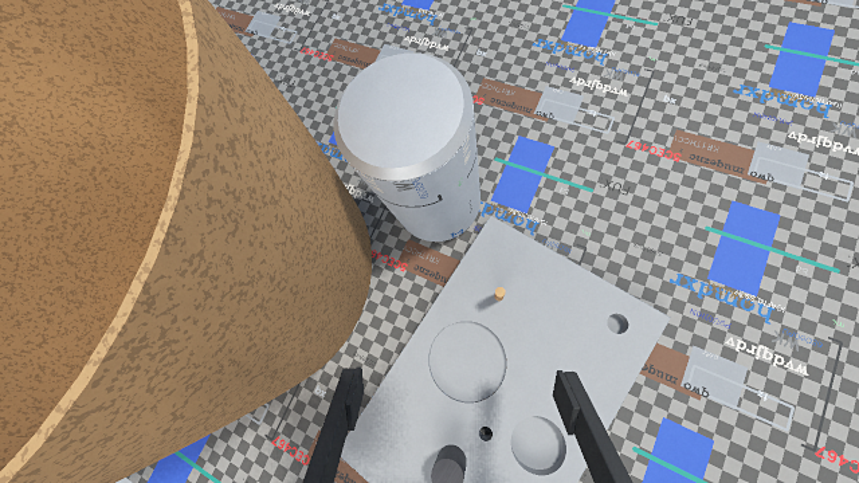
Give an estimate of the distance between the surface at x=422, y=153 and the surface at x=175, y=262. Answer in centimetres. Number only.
10
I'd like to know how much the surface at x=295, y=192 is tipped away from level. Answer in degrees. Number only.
86
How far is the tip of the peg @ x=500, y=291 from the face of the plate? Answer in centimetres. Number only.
3
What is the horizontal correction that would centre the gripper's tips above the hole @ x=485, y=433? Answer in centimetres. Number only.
4
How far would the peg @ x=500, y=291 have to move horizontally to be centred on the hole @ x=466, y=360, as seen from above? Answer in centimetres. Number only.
5
